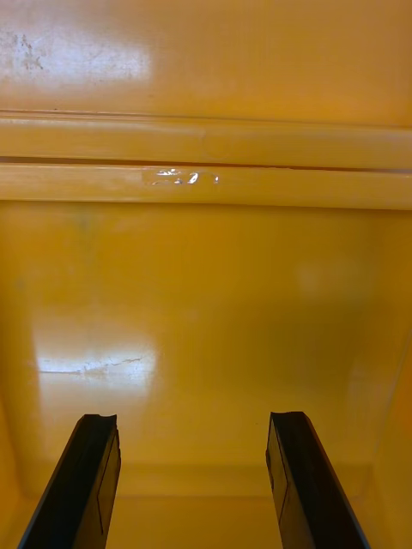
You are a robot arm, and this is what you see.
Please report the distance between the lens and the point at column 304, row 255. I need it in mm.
216 mm
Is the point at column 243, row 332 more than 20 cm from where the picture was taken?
yes
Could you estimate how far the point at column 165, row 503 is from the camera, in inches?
11.5 in
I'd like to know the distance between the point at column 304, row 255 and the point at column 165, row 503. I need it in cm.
24.7 cm
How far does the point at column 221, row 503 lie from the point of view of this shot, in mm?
293 mm
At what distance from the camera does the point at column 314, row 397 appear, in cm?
25.7 cm
